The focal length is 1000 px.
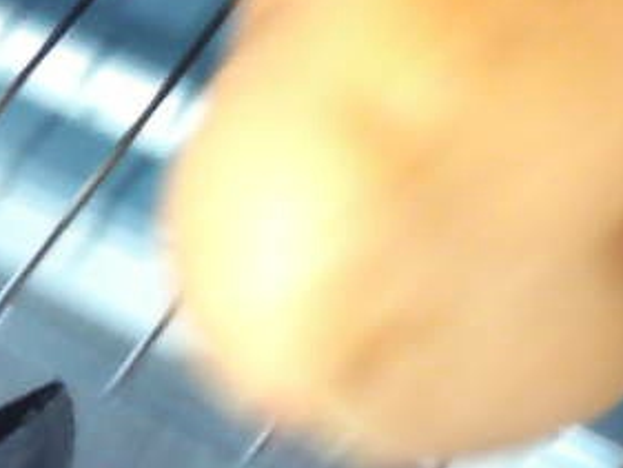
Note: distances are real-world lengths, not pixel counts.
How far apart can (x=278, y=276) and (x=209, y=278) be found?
0.036 feet

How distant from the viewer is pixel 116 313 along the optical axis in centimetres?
23.9

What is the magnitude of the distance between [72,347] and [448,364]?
0.142 metres

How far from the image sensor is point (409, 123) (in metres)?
0.113

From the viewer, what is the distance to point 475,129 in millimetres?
112

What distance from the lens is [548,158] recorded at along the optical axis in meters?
0.111

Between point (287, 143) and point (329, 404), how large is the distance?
0.101 ft

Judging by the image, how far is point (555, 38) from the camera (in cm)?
11.3

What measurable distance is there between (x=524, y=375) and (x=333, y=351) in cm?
2.3

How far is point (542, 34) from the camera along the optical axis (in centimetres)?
11.4

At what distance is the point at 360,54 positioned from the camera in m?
0.118

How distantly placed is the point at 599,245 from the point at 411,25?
0.112ft

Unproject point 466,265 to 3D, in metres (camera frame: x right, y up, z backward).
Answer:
(0.018, -0.004, -0.112)

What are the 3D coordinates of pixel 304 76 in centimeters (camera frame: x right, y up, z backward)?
(-0.1, 1.9, -12.0)

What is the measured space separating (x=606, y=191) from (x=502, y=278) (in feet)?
0.052

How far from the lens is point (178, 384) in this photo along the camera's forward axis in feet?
0.754

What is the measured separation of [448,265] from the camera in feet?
0.367

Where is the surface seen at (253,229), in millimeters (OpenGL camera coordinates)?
(-7, 1, -117)
